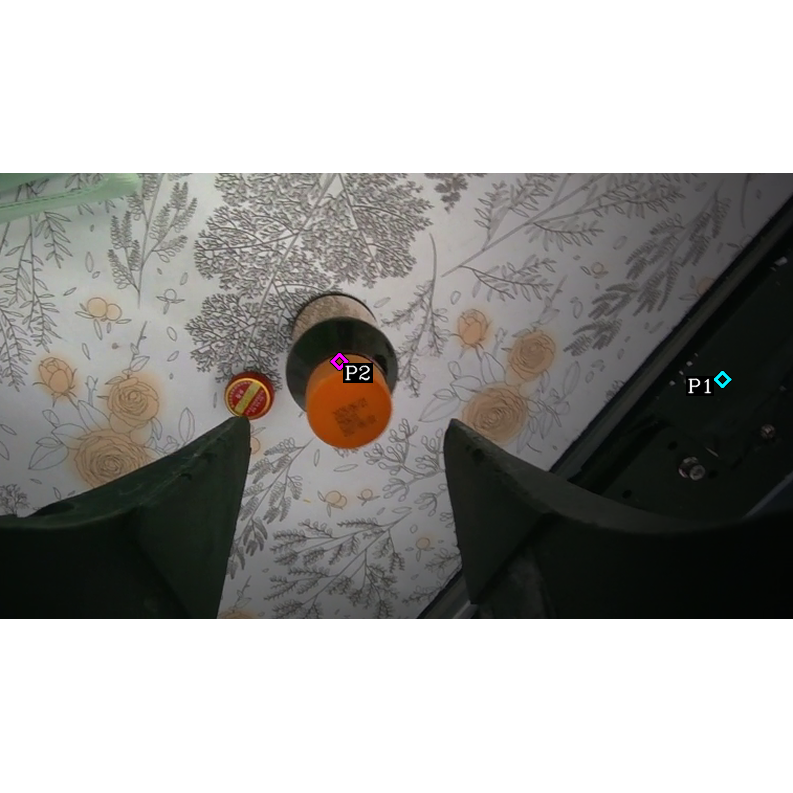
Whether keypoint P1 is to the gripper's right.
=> Yes
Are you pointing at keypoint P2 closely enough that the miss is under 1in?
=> Yes
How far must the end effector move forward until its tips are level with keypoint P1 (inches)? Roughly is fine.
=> 3in
